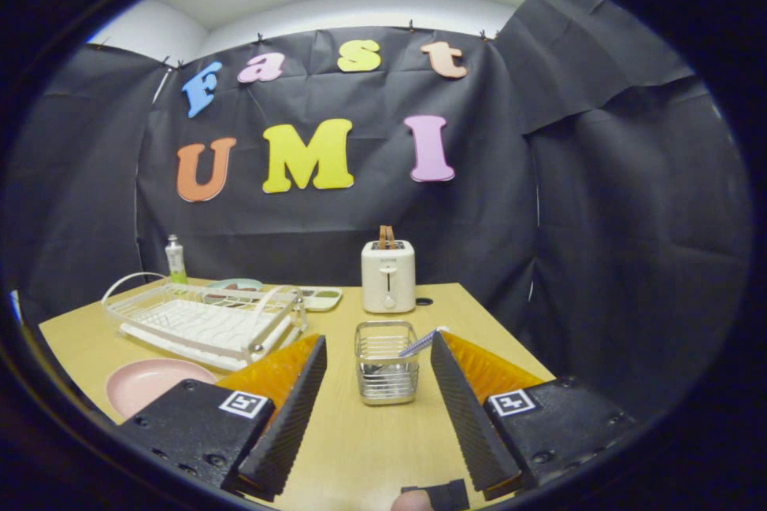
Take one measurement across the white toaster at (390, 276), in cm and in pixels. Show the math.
Physical size ≈ 11.3 cm
Endpoints: (361, 276), (414, 276)
Apparent size = 414 - 361 = 53 px
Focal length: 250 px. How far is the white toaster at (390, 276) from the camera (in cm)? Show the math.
Depth = focal length × physical size / apparent size = 250 × 11.3 / 53 = 53.3 cm
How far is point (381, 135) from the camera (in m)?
0.836
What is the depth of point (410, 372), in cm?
24.9
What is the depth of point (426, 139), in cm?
83.8
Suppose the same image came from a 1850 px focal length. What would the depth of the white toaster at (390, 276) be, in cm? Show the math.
Depth = focal length × physical size / apparent size = 1850 × 11.3 / 53 = 394.4 cm
